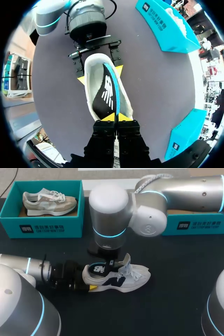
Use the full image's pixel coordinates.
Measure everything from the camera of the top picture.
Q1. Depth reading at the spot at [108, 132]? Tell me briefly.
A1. Depth: 70 mm.

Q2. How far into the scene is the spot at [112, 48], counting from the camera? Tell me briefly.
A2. Depth: 159 mm.

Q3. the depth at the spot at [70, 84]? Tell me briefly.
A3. 208 mm or so.

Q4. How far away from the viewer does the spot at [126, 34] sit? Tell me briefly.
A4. Somewhere near 236 mm.

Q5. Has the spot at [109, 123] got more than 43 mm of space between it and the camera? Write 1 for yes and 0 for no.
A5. 1

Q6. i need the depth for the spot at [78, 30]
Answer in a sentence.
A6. I'd estimate 78 mm.

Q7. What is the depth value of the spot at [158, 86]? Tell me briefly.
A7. Somewhere near 250 mm.

